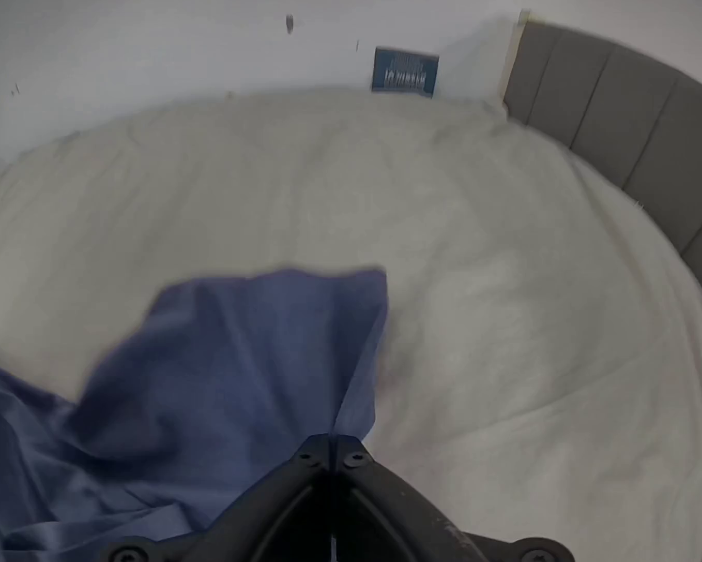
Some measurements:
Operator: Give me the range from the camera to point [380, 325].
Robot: about 6.4 inches
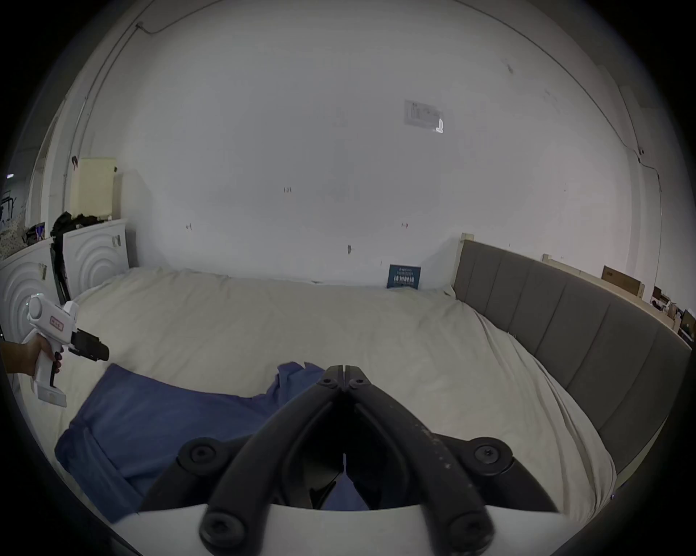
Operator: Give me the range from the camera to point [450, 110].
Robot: about 32.1 inches
